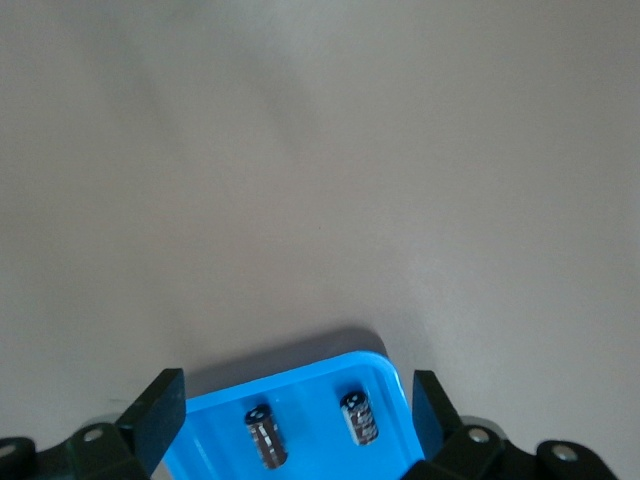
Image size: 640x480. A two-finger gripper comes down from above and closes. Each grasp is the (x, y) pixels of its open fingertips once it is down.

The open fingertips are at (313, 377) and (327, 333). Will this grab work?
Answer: Yes

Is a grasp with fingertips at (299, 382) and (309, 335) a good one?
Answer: Yes

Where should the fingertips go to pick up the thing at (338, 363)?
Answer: [[309, 382], [316, 329]]

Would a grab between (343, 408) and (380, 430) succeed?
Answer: No

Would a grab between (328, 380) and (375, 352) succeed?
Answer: No

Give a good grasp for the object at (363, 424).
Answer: [[337, 417], [381, 404]]

